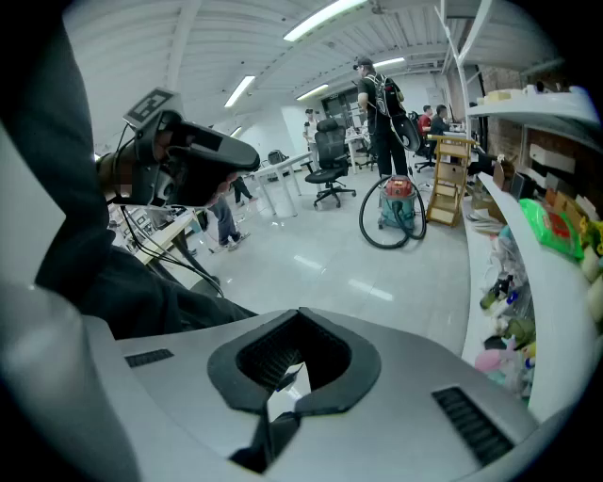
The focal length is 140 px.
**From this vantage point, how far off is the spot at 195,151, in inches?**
4.5 in.

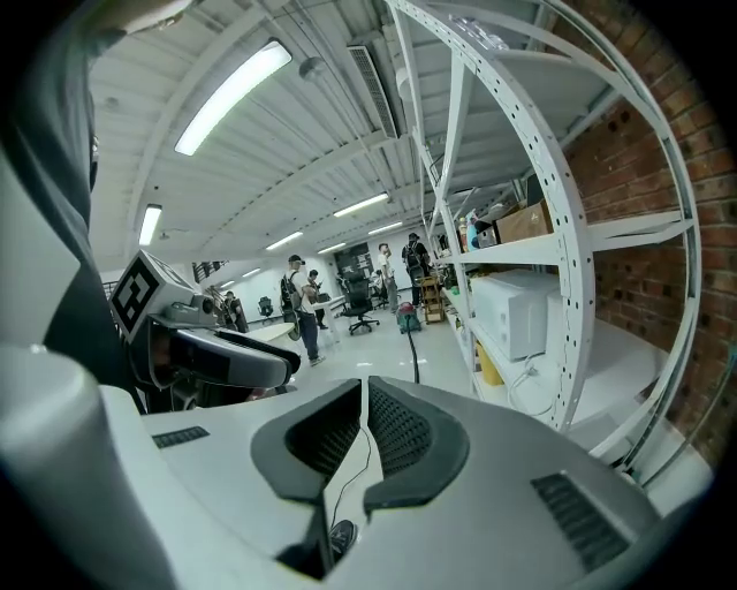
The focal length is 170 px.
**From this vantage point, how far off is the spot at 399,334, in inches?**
110.7 in.

